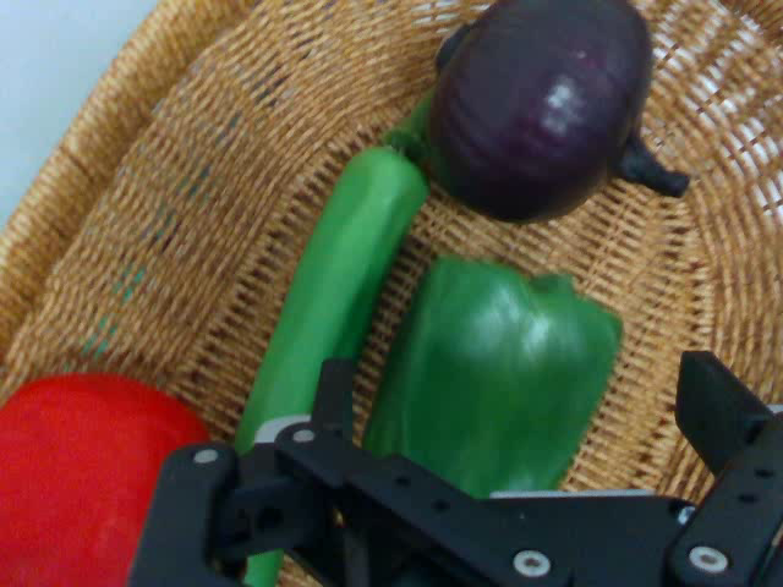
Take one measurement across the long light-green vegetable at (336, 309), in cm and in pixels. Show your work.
True size ≈ 3.0 cm
Edge pixels: (290, 290), (370, 324)
Size in the image = √((370 - 290)² + (324 - 290)²) = 87 px
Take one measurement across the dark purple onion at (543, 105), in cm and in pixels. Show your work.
True size ≈ 6.8 cm
Edge pixels: (428, 124), (646, 89)
Size in the image = √((646 - 428)² + (124 - 89)²) = 221 px
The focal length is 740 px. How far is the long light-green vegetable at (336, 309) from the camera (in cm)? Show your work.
Depth = focal length × true size / size in the image = 740 × 3.0 / 87 = 25.5 cm
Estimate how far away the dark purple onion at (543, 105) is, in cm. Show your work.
Depth = focal length × true size / size in the image = 740 × 6.8 / 221 = 22.8 cm
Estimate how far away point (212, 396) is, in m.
0.278
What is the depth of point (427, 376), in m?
0.206
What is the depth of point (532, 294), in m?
0.214
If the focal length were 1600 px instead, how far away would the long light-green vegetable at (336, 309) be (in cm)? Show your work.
Depth = focal length × true size / size in the image = 1600 × 3.0 / 87 = 55.2 cm
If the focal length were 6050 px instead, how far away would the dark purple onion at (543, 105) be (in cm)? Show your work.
Depth = focal length × true size / size in the image = 6050 × 6.8 / 221 = 186.2 cm
